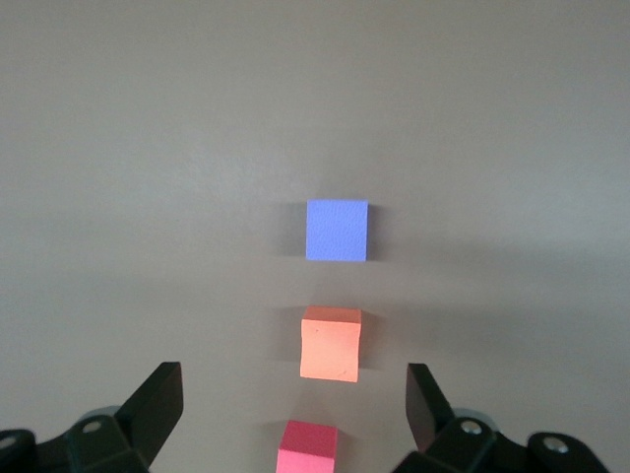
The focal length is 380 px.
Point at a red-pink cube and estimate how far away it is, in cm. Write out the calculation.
Position in the image: (307, 446)
Opposite edges: (279, 446), (335, 451)
Span in the image = √((335 - 279)² + (451 - 446)²) = 56 px
Real span ≈ 6.1 cm
Depth = focal length × real span / span in the image = 380 × 6.1 / 56 = 41.4 cm
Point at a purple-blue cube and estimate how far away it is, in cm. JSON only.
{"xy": [337, 230], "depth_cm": 37.9}
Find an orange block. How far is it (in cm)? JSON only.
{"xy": [330, 341], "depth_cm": 39.1}
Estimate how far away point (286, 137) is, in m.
0.435
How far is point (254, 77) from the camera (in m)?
0.434
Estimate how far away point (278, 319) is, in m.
0.452
